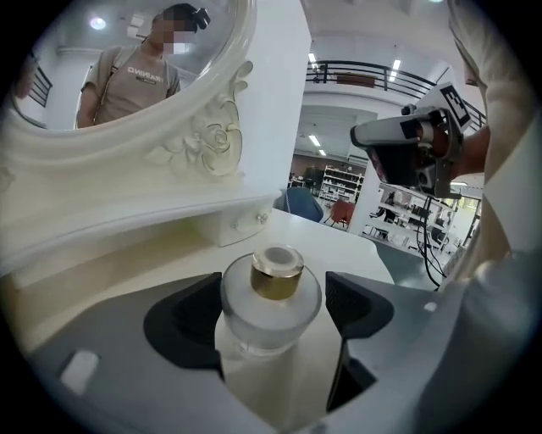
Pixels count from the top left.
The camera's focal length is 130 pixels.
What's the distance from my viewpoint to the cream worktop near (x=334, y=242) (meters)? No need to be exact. approx. 0.30 meters
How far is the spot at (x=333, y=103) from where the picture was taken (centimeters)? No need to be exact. approx. 188 centimeters
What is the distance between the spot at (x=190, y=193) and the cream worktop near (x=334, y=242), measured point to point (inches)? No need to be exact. approx. 13 inches
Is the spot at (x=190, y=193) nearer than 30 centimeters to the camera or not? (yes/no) yes
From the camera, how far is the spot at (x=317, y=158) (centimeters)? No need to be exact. approx. 432 centimeters
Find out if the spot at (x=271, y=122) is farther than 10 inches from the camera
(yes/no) yes
